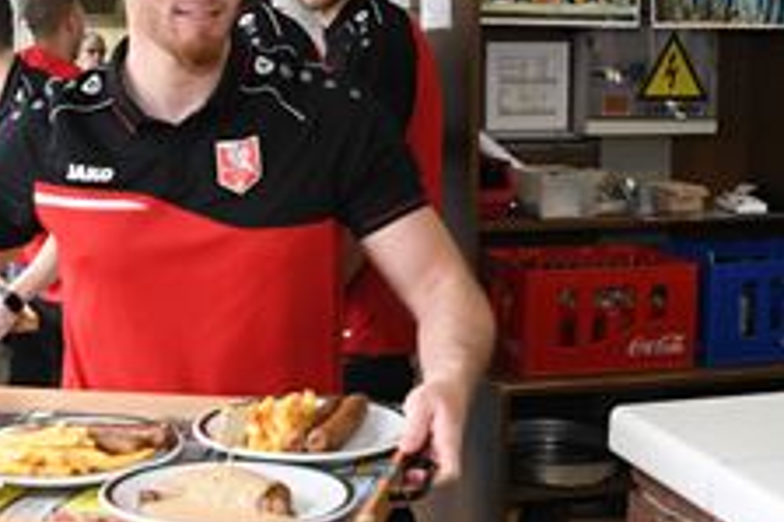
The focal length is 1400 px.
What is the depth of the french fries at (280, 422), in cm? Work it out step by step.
Opposite edges: (244, 409), (328, 402)
Actual span ≈ 10.0 cm
Apparent span = √((328 − 244)² + (409 − 402)²) = 84 px
Depth = focal length × actual span ÷ apparent span = 1400 × 10.0 ÷ 84 = 166.7 cm
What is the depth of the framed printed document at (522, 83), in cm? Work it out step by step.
Opposite edges: (527, 40), (527, 136)
Actual span ≈ 26.8 cm
Apparent span = 136 − 40 = 96 px
Depth = focal length × actual span ÷ apparent span = 1400 × 26.8 ÷ 96 = 390.8 cm
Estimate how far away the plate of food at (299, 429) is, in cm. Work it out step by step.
Opposite edges: (193, 424), (402, 435)
Actual span ≈ 25.0 cm
Apparent span = √((402 − 193)² + (435 − 424)²) = 209 px
Depth = focal length × actual span ÷ apparent span = 1400 × 25.0 ÷ 209 = 167.5 cm
